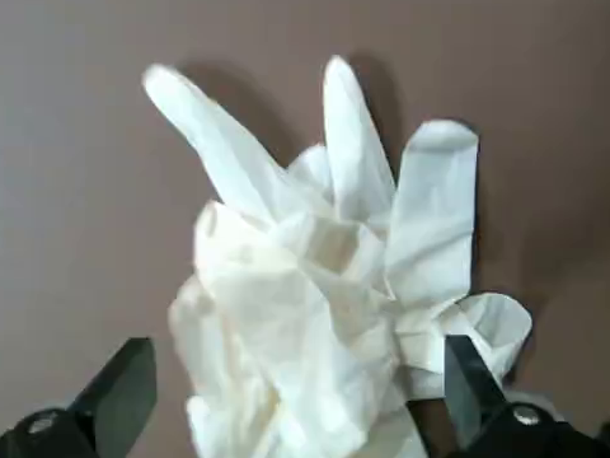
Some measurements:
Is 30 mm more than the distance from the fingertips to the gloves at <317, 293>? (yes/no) Yes
